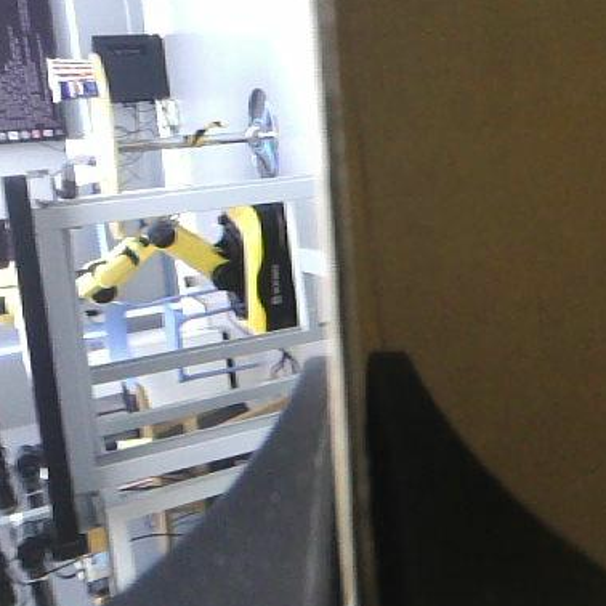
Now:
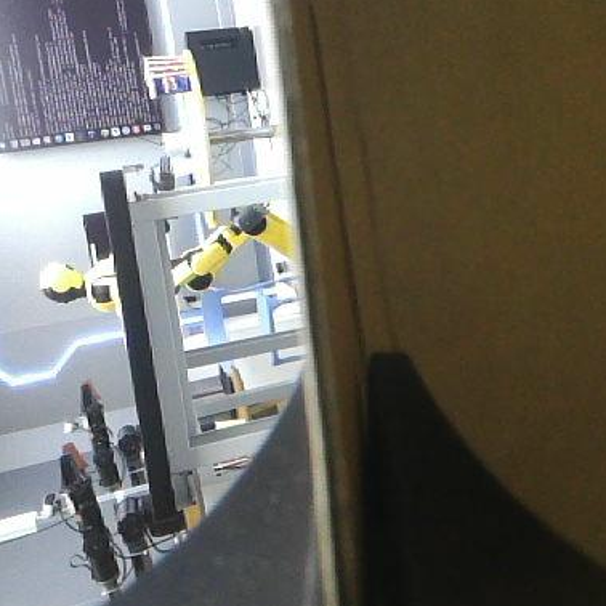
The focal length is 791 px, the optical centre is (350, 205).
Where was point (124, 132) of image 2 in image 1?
[23, 136]
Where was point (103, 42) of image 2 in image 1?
[3, 42]
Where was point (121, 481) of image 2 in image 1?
[17, 504]
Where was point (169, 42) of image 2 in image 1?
[73, 45]
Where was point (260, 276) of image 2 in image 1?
[166, 290]
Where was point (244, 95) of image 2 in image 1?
[153, 104]
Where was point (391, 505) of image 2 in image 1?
on the gripper
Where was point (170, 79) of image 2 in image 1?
[77, 83]
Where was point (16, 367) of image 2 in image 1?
out of view
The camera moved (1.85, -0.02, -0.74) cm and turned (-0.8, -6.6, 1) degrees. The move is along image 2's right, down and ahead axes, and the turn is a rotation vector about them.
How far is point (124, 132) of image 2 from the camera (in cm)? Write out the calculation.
Same point in image 1: (23, 136)
Lens distortion: small
Without the rotation = (23, 136) rotated by (0.8, 6.6, -1) degrees = (124, 133)
Parallax in y = 133 - 132 = 1 px, too small to triangulate
Depth ~ 449.1 cm
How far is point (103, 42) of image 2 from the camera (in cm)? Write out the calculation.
Same point in image 1: (3, 42)
Lens distortion: small
Without the rotation = (3, 42) rotated by (0.8, 6.6, -1) degrees = (103, 43)
Parallax in y = 43 - 42 = 1 px, too small to triangulate
Depth ~ 443.5 cm
